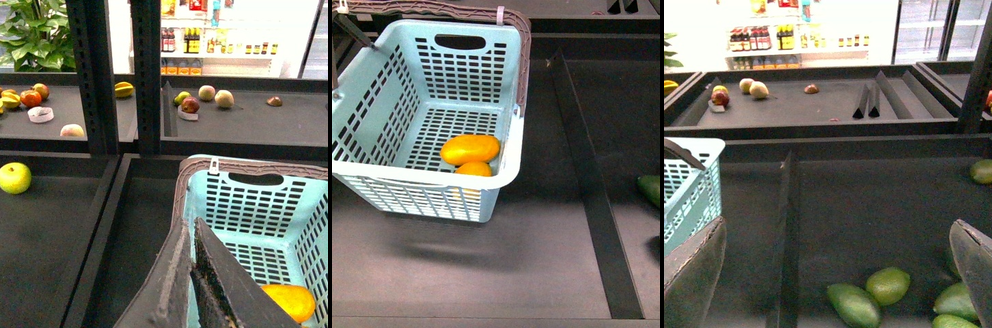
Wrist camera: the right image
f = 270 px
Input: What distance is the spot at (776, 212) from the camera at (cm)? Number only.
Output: 67.5
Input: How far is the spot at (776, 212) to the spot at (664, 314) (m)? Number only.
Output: 0.623
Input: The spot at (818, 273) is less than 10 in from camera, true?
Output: nope
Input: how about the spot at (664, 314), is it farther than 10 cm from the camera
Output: nope
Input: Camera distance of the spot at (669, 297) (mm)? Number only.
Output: 65
